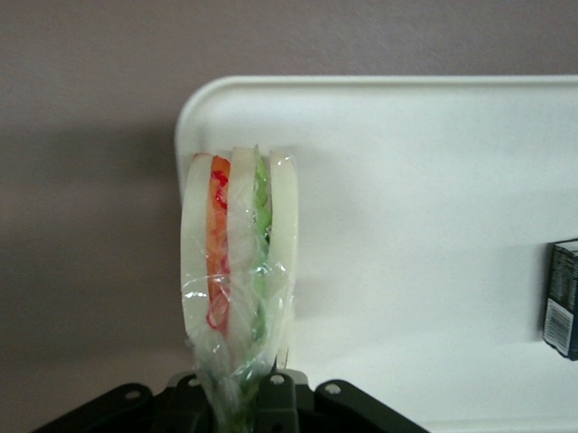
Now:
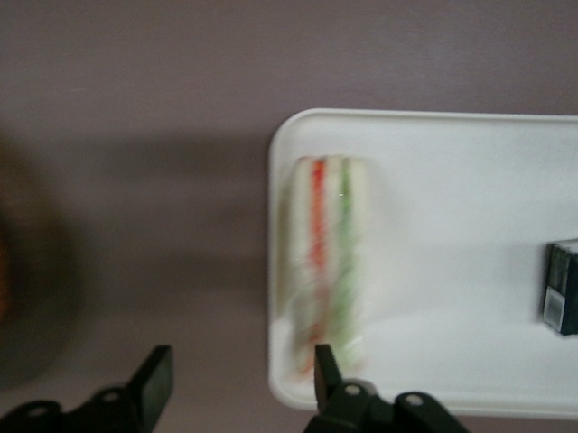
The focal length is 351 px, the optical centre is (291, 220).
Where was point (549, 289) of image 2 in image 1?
[551, 301]
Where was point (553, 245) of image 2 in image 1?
[555, 248]
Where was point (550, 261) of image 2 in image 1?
[551, 267]
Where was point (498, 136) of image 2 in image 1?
[482, 108]
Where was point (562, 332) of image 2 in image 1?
[569, 356]
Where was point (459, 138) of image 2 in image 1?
[432, 112]
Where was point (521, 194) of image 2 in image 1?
[514, 183]
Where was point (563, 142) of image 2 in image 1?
[566, 113]
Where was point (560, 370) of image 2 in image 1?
[564, 396]
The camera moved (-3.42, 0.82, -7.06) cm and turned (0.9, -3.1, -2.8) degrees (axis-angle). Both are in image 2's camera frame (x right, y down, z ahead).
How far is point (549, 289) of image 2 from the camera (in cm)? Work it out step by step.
Match in image 1: (551, 301)
Lens distortion: small
With the camera's turn undone = (551, 301) rotated by (-0.9, 3.1, 2.8) degrees = (578, 324)
Shift in y = 324 − 289 = 35 px
Pixels from centre = 324 − 220 = 104 px
Depth = (focal length × move down − pixels from centre × move ahead) / shift = (351 × 0.82 − 104 × (-7.06)) / 35 = (287.82 − (-734.24)) / 35 = 1022.06 / 35 = 29.2 cm
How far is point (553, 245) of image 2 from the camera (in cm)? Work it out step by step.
Match in image 1: (555, 248)
Lens distortion: small
With the camera's turn undone = (555, 248) rotated by (-0.9, 3.1, 2.8) degrees = (585, 269)
Shift in x = 585 − 553 = 32 px
Pixels from centre = 585 − 291 = 294 px
Depth = (focal length × move right − pixels from centre × move ahead) / shift = (351 × (-3.42) − 294 × (-7.06)) / 32 = (-1200.42 − (-2075.64)) / 32 = 875.22 / 32 = 27.4 cm
